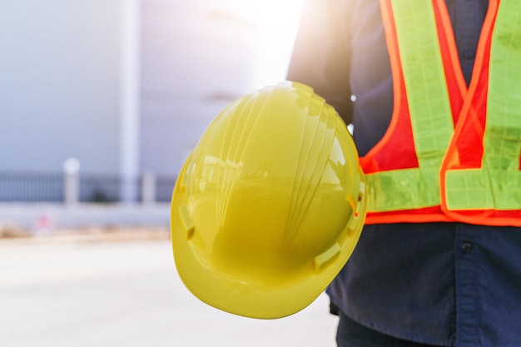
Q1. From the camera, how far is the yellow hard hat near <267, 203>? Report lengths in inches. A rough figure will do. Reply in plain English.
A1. From the viewpoint of this photo, the yellow hard hat near <267, 203> is 34 inches away.

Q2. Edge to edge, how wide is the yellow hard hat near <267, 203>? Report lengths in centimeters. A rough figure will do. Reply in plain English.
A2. For the yellow hard hat near <267, 203>, the width is 21 centimeters.

